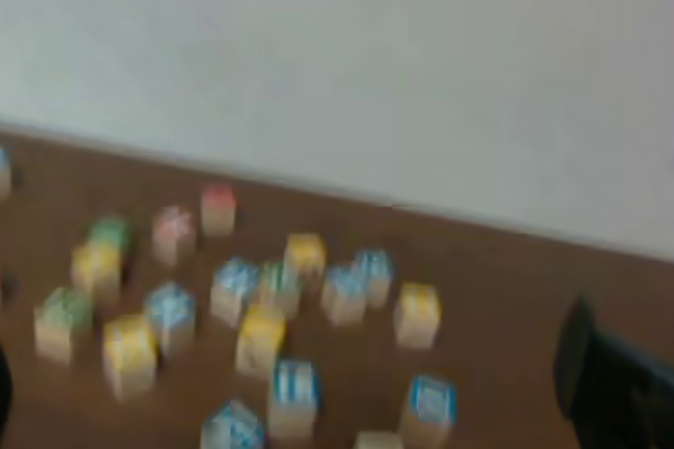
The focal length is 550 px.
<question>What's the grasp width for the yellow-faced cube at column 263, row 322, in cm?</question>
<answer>3.2 cm</answer>
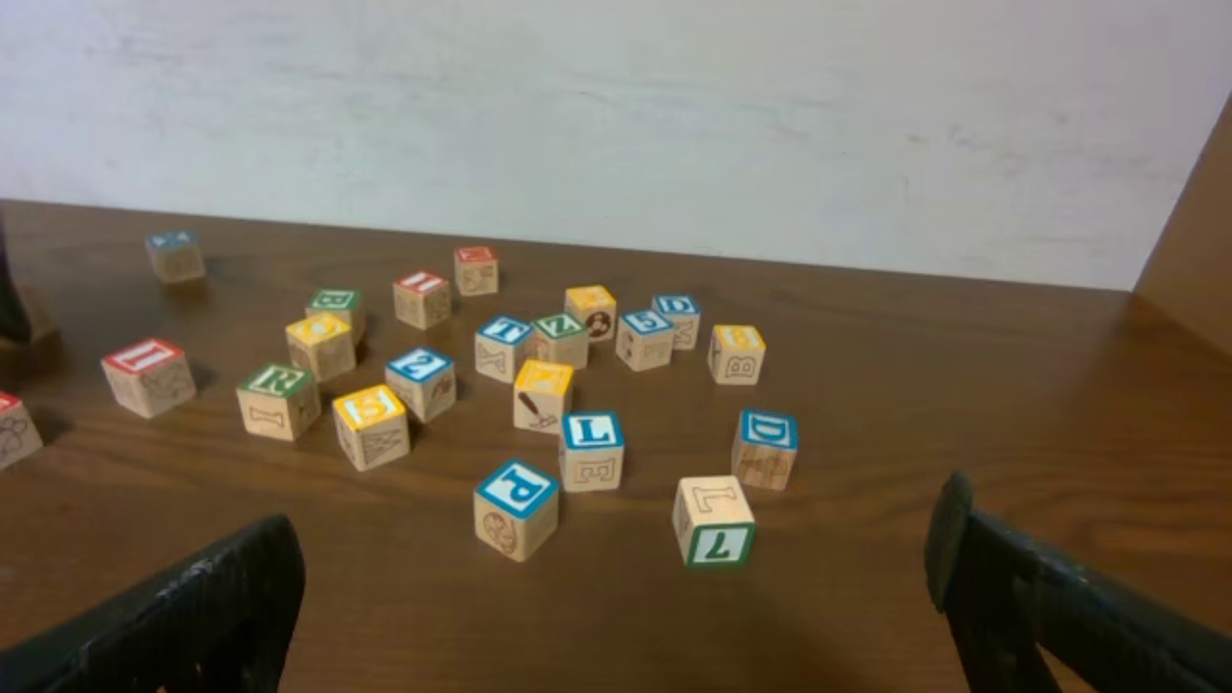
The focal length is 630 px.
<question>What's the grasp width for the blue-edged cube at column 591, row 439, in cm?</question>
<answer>3.3 cm</answer>
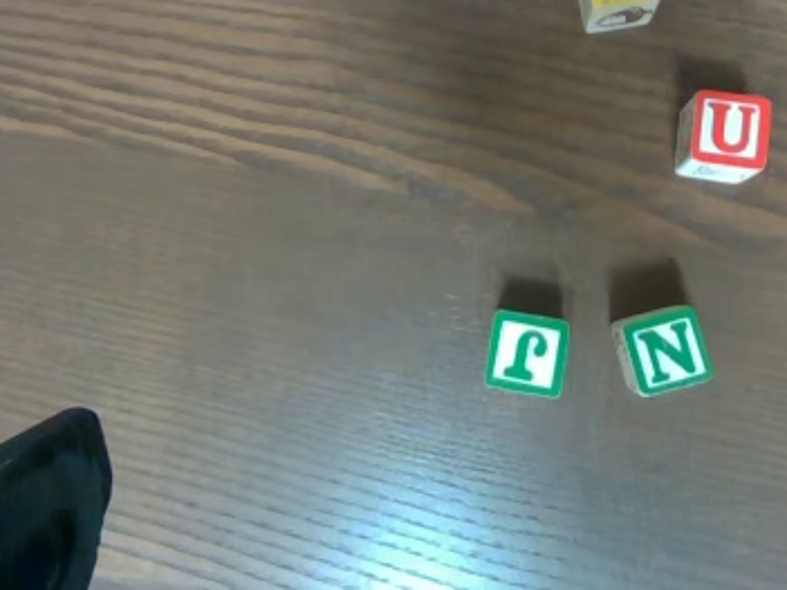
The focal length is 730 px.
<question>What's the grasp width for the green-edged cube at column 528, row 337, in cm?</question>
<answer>3.1 cm</answer>
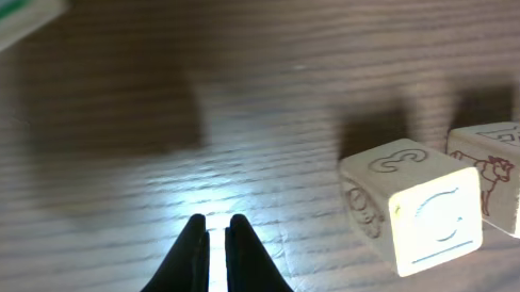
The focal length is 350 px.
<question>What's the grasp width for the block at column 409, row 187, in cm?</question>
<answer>4.4 cm</answer>
